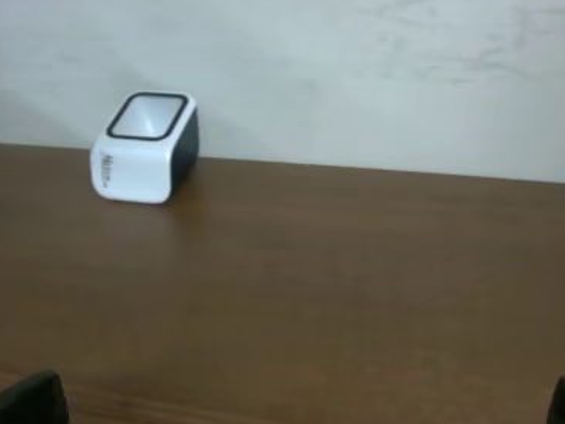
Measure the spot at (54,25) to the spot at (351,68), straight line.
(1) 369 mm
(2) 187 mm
(1)
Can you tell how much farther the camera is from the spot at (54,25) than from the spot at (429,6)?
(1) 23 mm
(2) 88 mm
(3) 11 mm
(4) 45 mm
(2)
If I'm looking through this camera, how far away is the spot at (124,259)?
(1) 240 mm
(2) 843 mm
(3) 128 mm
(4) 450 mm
(4)
